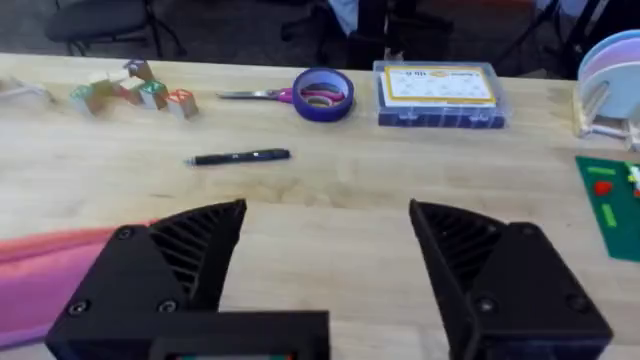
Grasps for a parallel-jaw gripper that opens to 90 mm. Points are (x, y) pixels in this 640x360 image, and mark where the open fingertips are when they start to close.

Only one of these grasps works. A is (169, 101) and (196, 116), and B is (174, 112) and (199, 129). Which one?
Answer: A

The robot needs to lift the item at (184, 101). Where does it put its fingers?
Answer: [[175, 118], [199, 103]]

